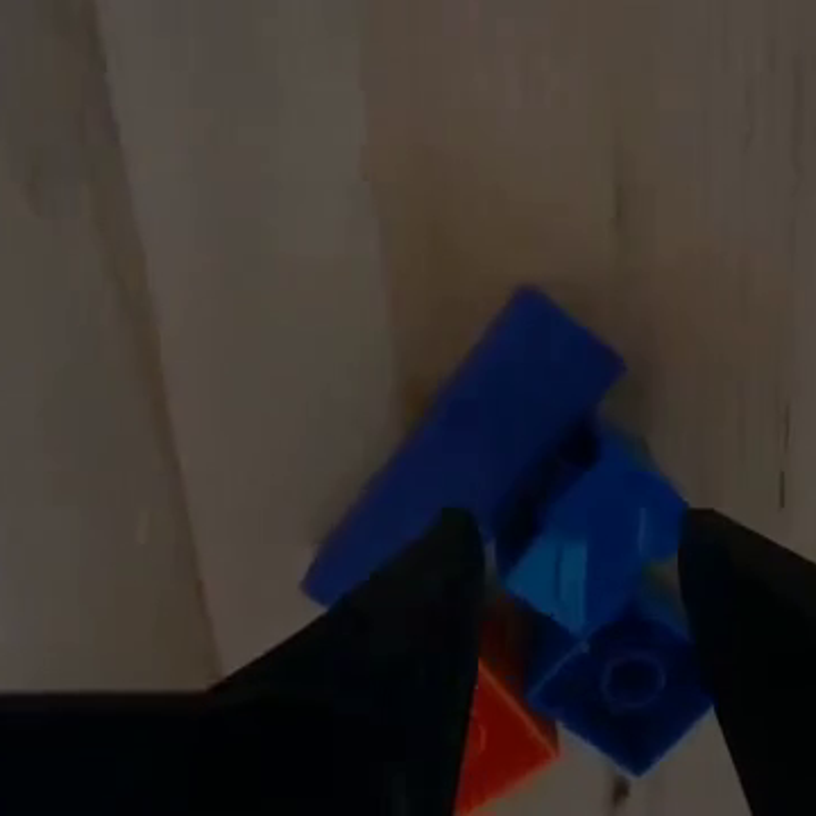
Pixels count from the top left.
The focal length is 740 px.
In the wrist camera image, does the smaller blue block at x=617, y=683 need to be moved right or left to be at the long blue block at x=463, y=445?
Left.
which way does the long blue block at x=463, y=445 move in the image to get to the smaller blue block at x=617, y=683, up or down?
Down.
